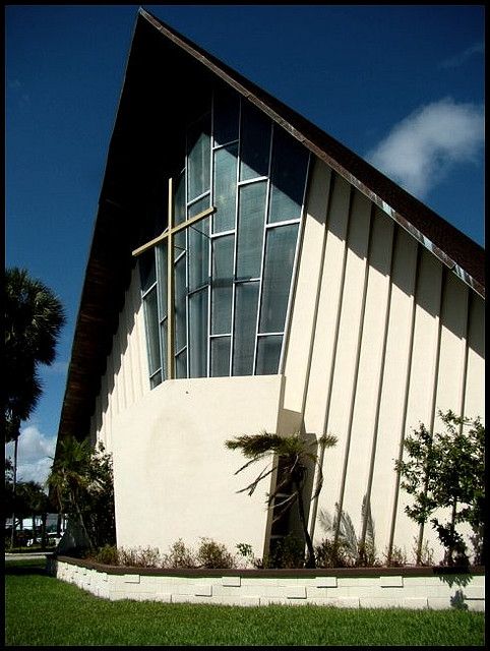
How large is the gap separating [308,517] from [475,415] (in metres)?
4.11

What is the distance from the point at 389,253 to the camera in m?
12.7

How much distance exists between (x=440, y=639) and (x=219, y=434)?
6.68 metres

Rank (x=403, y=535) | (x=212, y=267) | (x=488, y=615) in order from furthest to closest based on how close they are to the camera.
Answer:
(x=212, y=267) → (x=403, y=535) → (x=488, y=615)

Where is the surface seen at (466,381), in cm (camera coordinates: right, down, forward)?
(401, 102, 1120)

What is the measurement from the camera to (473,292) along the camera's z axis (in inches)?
445

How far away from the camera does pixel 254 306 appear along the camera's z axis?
1505 cm

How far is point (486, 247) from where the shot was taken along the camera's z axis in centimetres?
820

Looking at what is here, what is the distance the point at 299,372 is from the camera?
45.1ft

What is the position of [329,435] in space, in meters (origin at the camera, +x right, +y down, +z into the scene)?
(1.76, 2.29, 12.84)

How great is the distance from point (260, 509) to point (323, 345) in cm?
370

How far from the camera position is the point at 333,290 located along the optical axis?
13555 mm

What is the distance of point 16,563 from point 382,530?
857 inches

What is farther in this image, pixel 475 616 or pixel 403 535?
pixel 403 535

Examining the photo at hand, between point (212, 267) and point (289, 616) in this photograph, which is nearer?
point (289, 616)

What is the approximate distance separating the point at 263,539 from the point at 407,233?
22.3 feet

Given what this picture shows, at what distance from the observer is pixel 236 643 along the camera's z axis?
7918 mm

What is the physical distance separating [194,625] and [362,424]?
5100 mm

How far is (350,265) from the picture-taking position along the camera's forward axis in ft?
43.8

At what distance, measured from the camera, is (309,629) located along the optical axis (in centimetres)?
862

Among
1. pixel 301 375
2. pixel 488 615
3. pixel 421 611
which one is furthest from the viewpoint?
pixel 301 375

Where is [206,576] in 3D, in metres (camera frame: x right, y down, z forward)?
(-0.74, 4.84, 11.93)
